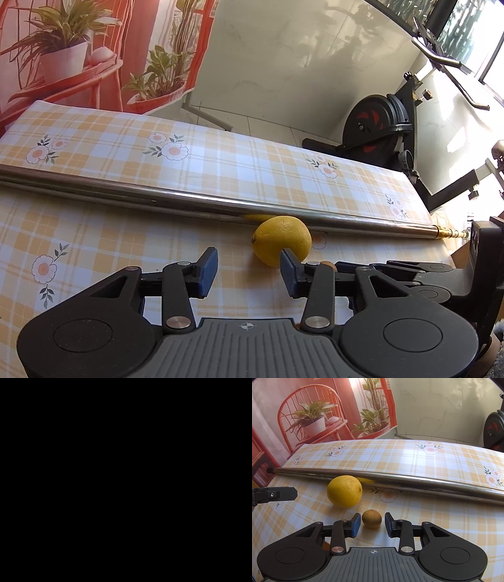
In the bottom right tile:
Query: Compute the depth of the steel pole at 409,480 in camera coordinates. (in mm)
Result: Estimated at 179 millimeters.
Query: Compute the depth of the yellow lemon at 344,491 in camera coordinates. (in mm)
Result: Estimated at 174 millimeters.
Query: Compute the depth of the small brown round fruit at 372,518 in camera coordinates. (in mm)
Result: Estimated at 160 millimeters.
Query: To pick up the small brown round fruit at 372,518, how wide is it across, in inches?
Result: Probably around 1.2 inches.
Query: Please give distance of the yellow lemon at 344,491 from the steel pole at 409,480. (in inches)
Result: Somewhere around 4.0 inches.
